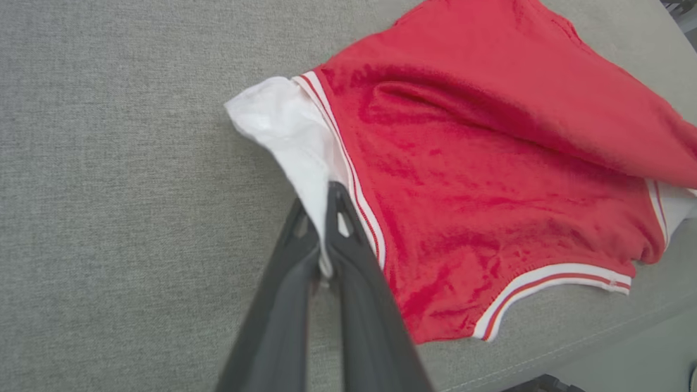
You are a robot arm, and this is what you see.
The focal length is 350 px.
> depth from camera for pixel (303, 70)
Looks like 21.2 cm.
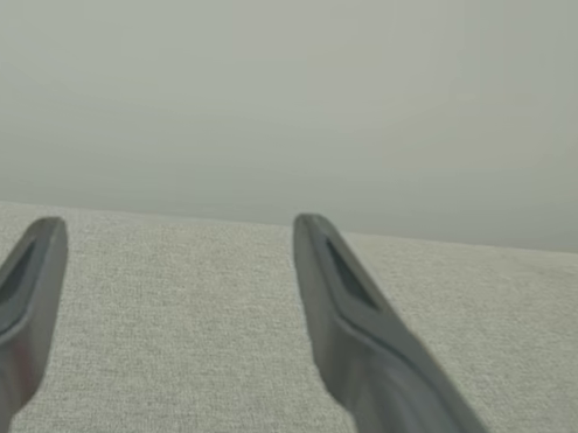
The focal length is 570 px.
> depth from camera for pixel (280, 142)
Looks like 66.3 cm.
